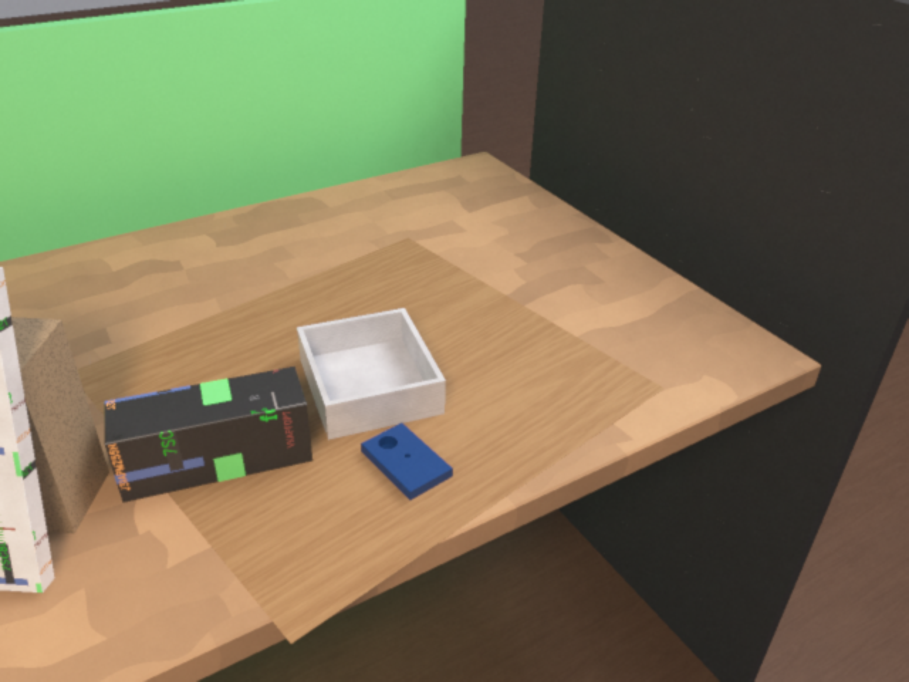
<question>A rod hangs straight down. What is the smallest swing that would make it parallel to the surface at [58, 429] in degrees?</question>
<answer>0 degrees</answer>
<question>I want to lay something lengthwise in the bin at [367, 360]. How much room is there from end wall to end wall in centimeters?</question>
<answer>11.3 centimetres</answer>
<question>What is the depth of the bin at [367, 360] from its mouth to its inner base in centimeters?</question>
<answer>3.4 centimetres</answer>
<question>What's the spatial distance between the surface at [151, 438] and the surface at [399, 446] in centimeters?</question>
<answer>20.1 centimetres</answer>
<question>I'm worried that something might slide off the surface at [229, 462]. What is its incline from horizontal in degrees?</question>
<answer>90 degrees</answer>
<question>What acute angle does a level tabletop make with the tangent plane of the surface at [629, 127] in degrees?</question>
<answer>90 degrees</answer>
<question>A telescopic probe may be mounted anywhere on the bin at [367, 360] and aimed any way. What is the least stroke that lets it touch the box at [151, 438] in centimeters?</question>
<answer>1.8 centimetres</answer>
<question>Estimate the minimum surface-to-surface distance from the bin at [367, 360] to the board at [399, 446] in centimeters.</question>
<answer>1.0 centimetres</answer>
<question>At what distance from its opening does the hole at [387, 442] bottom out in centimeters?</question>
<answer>1.0 centimetres</answer>
